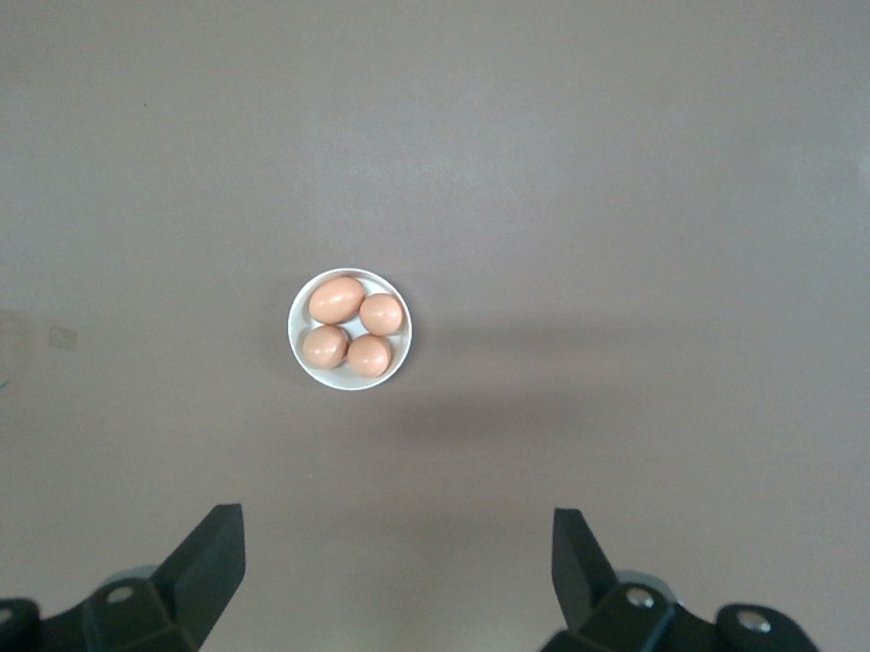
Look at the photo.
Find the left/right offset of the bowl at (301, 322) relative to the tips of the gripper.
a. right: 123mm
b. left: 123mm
b.
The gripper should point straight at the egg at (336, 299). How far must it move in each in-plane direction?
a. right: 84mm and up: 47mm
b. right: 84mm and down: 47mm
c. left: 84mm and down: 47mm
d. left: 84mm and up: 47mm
d.
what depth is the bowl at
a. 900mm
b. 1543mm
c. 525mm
c.
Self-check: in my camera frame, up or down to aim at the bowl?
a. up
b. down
a.
